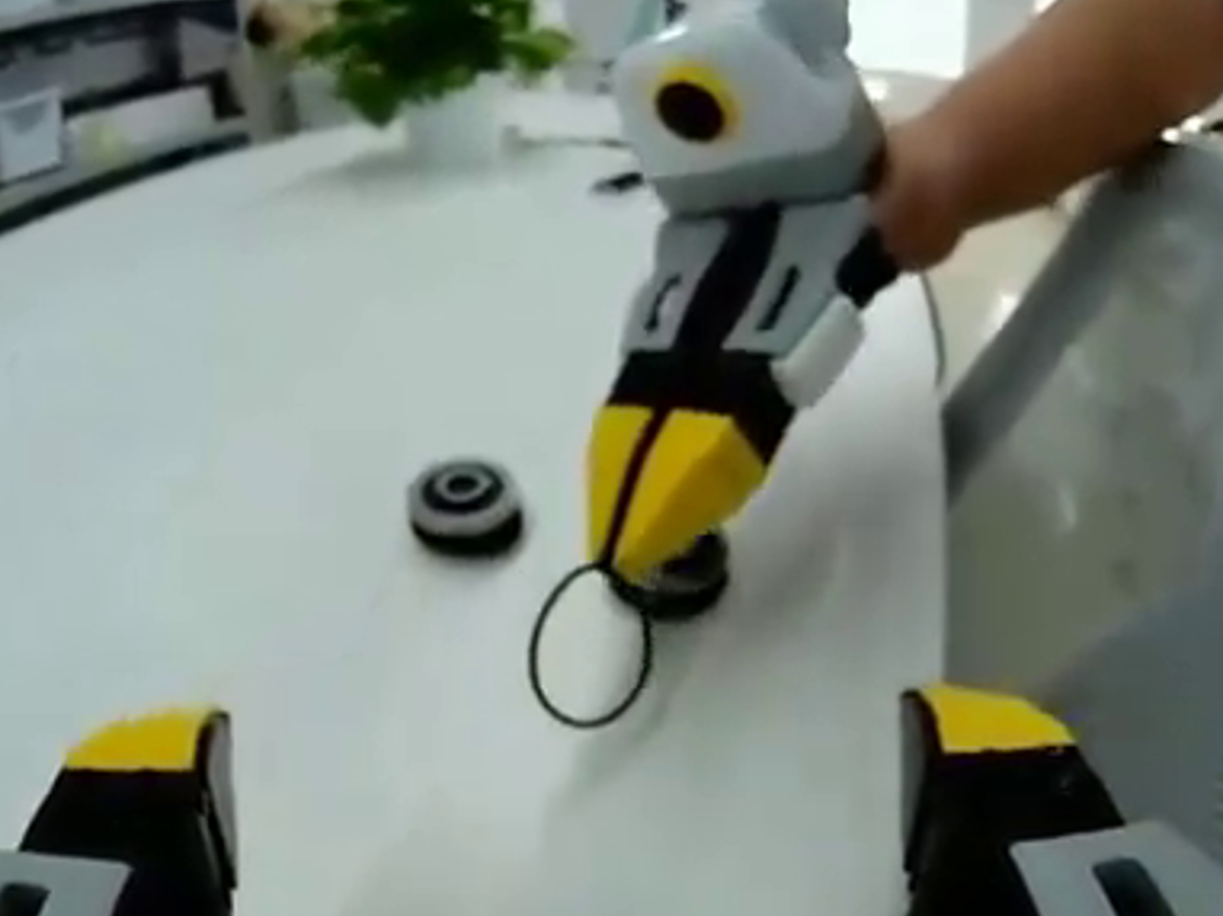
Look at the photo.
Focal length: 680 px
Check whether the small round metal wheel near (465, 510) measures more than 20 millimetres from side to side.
Yes
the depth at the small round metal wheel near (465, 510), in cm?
I'd estimate 24.0 centimetres.
